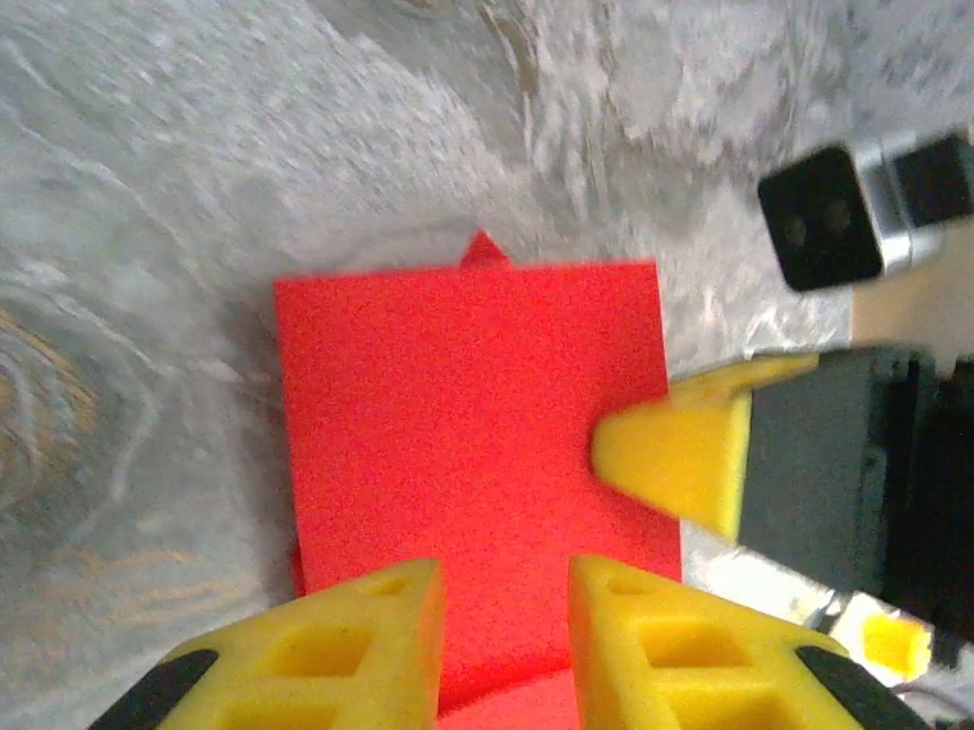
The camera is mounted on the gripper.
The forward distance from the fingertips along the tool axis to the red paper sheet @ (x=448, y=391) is 5 cm.
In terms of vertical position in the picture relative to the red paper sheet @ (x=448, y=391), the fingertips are further down.
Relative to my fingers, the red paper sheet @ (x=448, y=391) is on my left.
